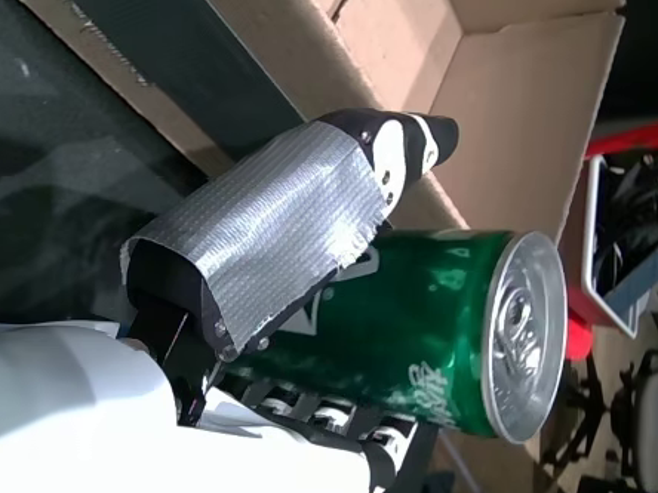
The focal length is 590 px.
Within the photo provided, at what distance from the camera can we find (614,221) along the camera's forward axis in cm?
124.7

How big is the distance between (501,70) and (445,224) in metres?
0.177

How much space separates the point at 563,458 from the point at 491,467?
884 mm

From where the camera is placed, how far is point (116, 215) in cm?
19.1

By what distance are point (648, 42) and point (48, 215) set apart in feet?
9.932

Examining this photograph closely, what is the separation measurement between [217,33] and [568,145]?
197mm

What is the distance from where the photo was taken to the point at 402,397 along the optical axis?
12.5cm

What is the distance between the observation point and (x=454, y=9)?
33.2cm

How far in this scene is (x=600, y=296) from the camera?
1285 mm

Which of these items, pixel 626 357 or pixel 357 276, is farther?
pixel 626 357

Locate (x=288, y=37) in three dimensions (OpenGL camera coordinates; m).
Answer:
(-0.010, 0.049, -0.137)

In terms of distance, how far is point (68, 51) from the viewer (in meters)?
0.177

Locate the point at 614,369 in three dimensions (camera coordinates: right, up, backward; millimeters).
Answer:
(1577, -683, -3281)

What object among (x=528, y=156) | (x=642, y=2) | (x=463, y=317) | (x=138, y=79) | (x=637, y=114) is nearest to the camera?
(x=463, y=317)

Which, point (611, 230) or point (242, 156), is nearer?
point (242, 156)

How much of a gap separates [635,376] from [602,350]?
0.689 feet

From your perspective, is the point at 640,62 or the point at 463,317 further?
the point at 640,62

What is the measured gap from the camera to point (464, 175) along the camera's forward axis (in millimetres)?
300

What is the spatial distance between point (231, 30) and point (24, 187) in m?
0.079

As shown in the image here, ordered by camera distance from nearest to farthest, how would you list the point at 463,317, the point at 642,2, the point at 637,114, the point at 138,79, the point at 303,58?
the point at 463,317
the point at 303,58
the point at 138,79
the point at 642,2
the point at 637,114

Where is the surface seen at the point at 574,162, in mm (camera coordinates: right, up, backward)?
(113, 39, -275)

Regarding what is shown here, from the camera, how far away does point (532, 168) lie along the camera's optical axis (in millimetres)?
283

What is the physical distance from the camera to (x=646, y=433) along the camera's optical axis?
2.598 m
